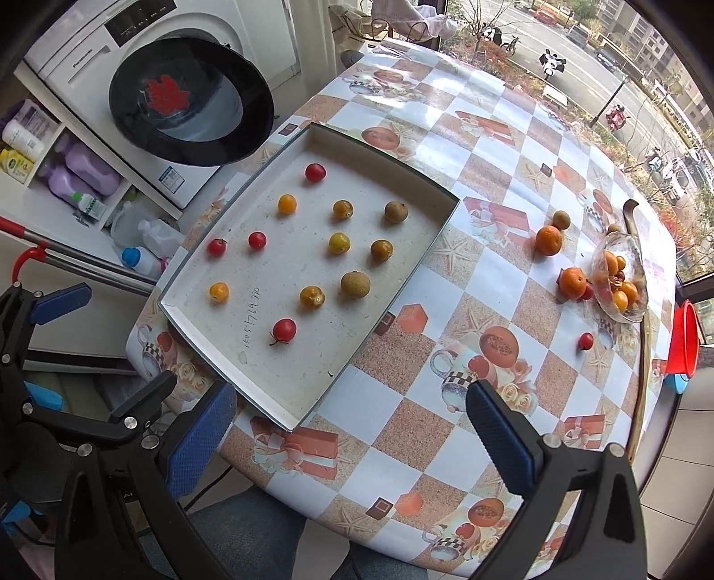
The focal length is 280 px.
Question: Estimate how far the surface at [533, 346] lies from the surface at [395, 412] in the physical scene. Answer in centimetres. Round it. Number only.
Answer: 18

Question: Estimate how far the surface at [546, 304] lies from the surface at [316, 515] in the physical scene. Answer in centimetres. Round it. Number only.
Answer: 36

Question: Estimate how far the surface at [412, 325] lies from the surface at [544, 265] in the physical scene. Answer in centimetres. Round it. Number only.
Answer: 19

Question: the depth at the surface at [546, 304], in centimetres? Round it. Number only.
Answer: 27

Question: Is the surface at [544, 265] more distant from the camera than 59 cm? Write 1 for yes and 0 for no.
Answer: 0

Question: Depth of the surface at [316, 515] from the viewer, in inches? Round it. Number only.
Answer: 9

